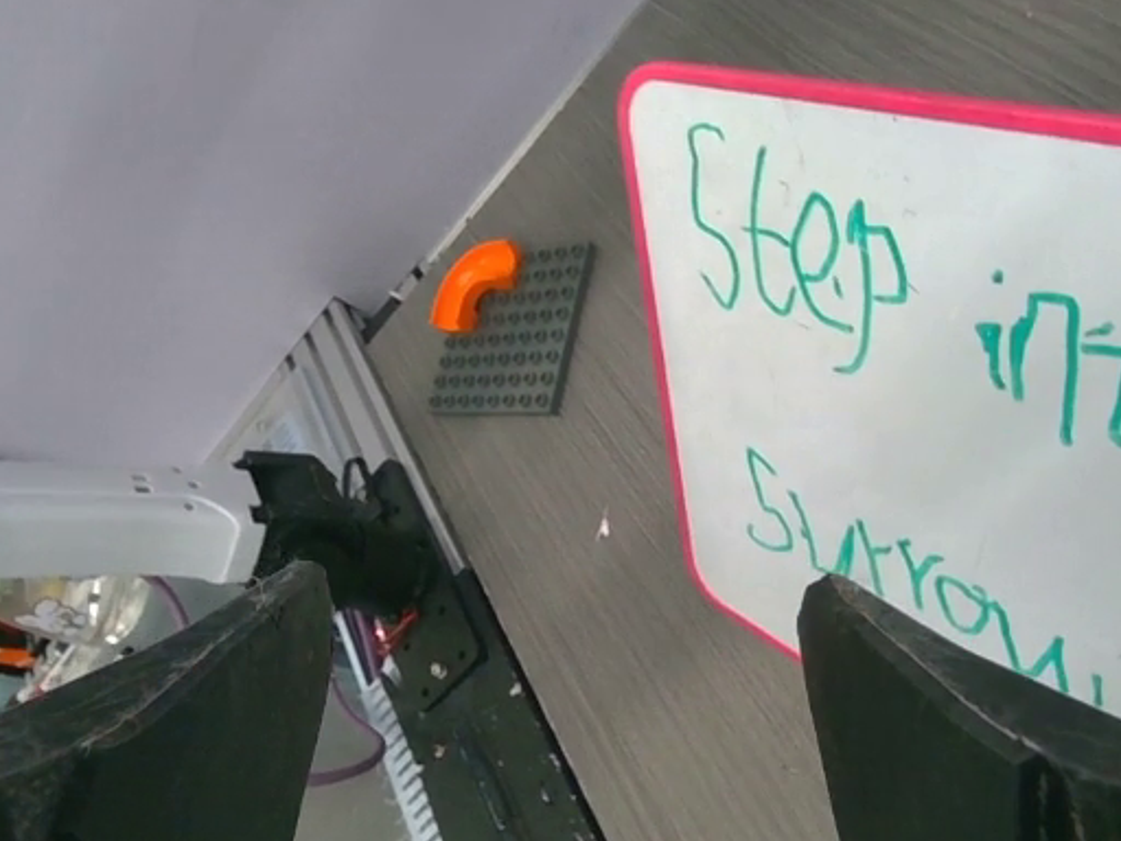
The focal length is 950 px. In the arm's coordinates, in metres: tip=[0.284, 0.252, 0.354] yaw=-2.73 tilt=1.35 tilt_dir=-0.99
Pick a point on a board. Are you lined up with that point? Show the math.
Board: at (1095, 360)
Going straight down, the gripper lands at: (1051, 778)
Offset right in the picture ≈ 0.068 m
Offset up in the picture ≈ 0.090 m
Picture right, in the arm's axes = (cos(yaw), sin(yaw)) = (cos(-2.73), sin(-2.73)) = (-0.916, -0.400)
Picture up, in the arm's axes = (-sin(yaw), cos(yaw)) = (0.400, -0.916)
Move = offset right × picture right + offset up × picture up = 0.068 × (-0.916, -0.400) + 0.090 × (0.400, -0.916) = (-0.026, -0.110) m
Target = tip + move = (0.284, 0.252) + (-0.026, -0.110) = (0.258, 0.142) m
Distance to move = √((-0.026)² + (-0.110)²) = 0.113 m
Lined up (within 0.02 m)? 0.113 ≥ 0.02, so no
